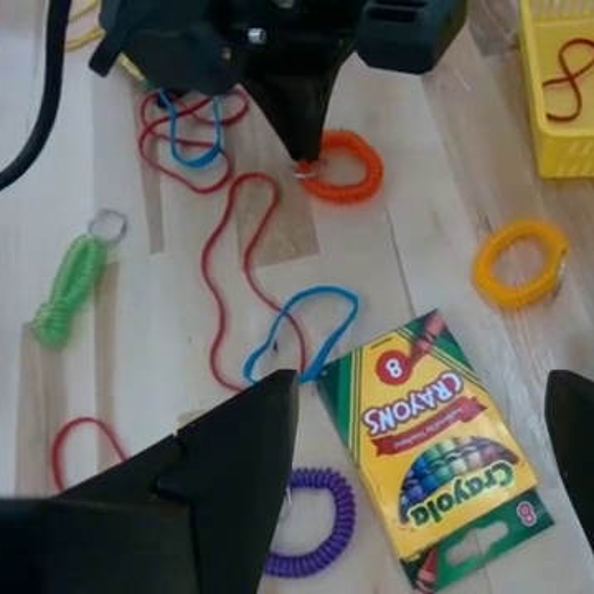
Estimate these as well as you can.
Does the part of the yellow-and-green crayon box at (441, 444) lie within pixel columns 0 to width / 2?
No

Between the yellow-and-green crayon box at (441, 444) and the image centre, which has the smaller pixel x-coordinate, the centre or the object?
The centre

